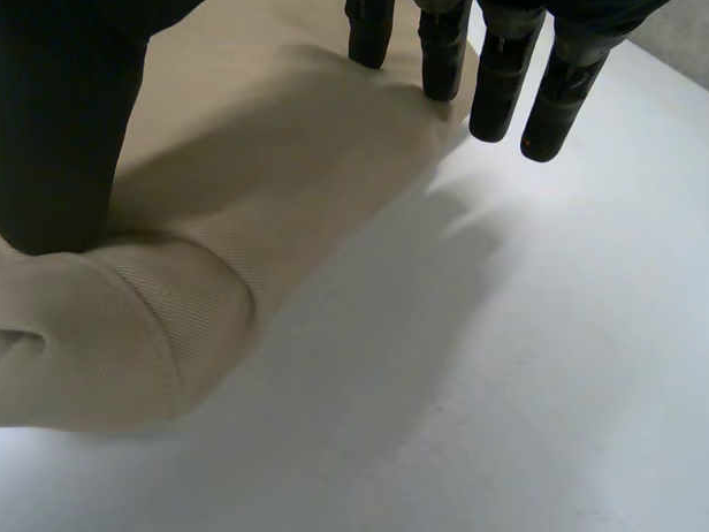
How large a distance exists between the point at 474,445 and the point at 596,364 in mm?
89

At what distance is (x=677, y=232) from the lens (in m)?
0.311

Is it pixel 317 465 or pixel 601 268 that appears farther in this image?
pixel 601 268

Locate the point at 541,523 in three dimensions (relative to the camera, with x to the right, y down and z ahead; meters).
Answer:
(0.081, 0.111, 0.195)

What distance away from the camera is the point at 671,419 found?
0.775ft

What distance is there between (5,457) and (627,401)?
283 mm

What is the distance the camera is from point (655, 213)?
31.7 centimetres

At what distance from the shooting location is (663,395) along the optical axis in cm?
24.2

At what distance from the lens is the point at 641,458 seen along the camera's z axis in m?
0.221

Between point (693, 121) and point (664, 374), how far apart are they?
298mm

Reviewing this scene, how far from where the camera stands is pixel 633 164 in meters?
0.343

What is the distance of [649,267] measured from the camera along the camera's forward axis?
288 millimetres

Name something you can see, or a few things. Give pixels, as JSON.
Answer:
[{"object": "shorts", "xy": [219, 185]}]

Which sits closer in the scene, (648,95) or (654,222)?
(654,222)

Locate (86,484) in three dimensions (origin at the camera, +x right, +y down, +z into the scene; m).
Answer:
(-0.101, 0.082, 0.169)

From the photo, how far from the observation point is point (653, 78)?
18.31 inches

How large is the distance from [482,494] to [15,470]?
0.186 meters

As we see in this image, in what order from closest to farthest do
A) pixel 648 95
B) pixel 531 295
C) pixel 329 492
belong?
pixel 329 492 → pixel 531 295 → pixel 648 95
